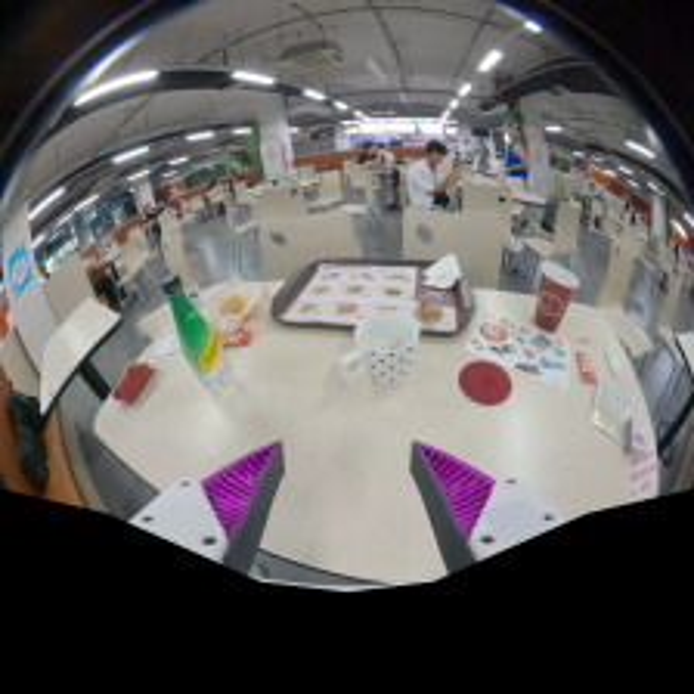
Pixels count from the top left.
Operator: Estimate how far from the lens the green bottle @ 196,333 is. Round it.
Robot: 1 ft
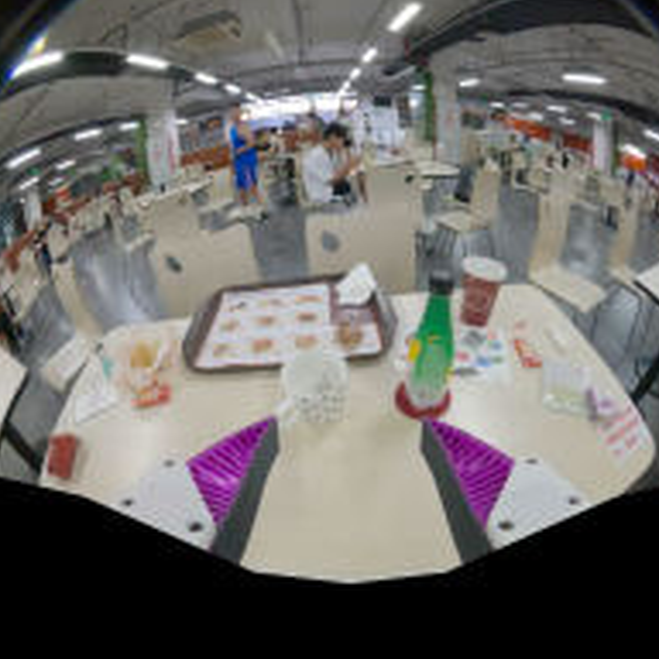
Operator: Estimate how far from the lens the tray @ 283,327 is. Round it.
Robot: 2 ft
